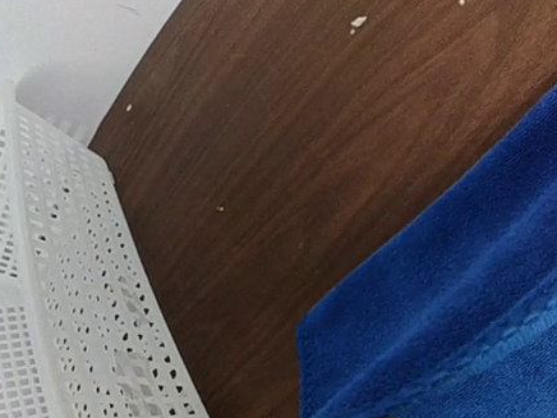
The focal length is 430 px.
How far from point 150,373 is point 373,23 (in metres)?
0.21

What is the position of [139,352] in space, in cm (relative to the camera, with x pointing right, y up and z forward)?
(-7.1, -7.2, 20.4)

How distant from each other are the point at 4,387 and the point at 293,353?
30.6cm

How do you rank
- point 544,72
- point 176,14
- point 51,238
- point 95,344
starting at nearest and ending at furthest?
point 544,72 → point 95,344 → point 51,238 → point 176,14

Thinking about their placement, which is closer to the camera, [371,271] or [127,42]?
[371,271]

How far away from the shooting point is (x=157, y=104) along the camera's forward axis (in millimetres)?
311

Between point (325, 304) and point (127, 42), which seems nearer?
point (325, 304)

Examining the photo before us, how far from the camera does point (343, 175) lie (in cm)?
19.6

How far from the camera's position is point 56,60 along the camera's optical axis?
31.1 centimetres

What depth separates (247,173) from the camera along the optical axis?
0.24m

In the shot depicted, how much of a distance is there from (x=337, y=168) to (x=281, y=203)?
0.04m

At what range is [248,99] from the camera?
0.810 feet

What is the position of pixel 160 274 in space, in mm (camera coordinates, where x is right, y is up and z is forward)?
(-77, -42, 271)

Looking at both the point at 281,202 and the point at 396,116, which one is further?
the point at 281,202

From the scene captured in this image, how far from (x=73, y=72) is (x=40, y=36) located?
4.6 centimetres

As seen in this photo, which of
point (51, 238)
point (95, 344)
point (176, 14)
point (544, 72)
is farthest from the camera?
point (176, 14)

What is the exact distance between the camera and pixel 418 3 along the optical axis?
0.18m

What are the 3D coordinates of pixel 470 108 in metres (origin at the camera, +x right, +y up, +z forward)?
(0.079, 0.042, 0.162)

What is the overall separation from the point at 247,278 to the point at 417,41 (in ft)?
0.47

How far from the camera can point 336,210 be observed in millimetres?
195

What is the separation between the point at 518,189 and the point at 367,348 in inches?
3.32

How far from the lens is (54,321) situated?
0.16 metres

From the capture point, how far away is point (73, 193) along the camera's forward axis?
0.828ft
